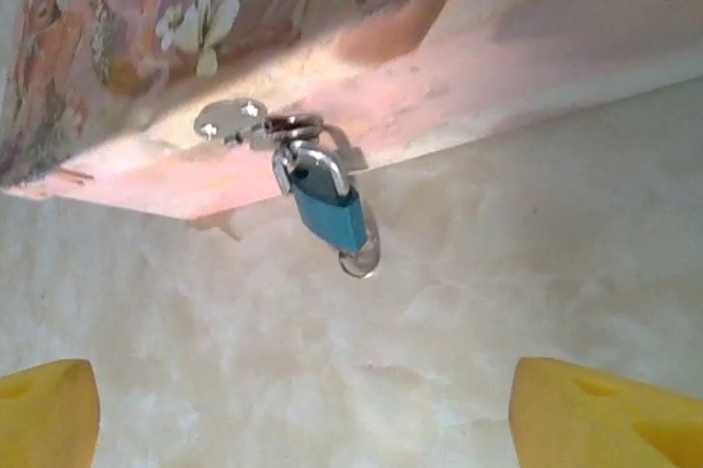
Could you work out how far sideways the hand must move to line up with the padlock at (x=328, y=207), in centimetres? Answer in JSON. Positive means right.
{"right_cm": 0.8}
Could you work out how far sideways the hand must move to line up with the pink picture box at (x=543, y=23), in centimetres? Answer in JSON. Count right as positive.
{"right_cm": 4.9}
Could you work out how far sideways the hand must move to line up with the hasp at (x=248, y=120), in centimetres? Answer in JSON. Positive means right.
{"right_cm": -1.4}
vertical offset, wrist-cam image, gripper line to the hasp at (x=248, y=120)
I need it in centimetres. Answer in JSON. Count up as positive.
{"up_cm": 1.7}
